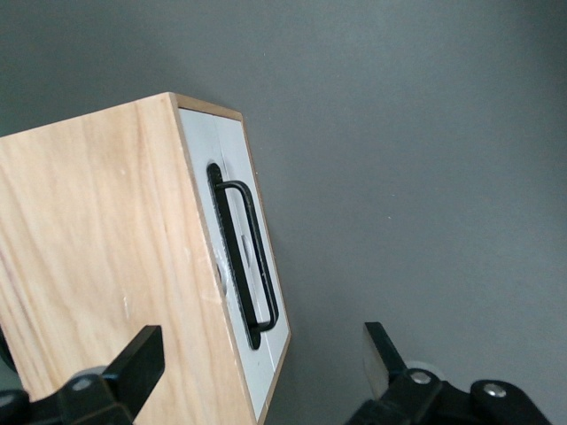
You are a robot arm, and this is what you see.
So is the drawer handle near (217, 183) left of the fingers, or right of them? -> left
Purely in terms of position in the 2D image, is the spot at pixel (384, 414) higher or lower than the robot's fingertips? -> The spot at pixel (384, 414) is lower in the 2D image.
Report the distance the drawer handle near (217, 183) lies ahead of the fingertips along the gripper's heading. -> 187 mm or so.
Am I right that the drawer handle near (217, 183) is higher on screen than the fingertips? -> Yes.
